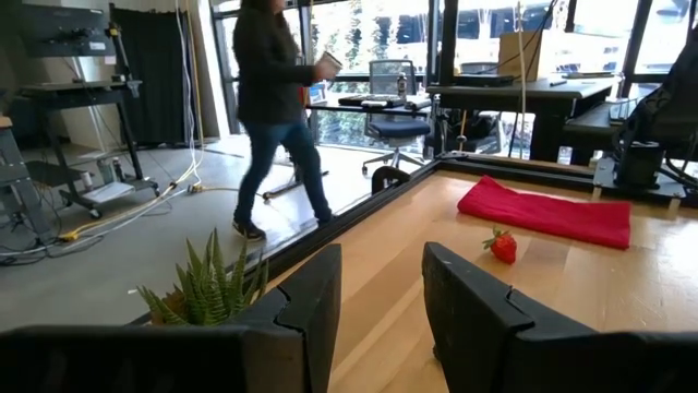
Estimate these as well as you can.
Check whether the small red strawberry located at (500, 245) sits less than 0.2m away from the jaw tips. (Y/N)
N

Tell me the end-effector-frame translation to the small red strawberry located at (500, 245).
right: 0.181m, down: 0.157m, forward: 0.315m

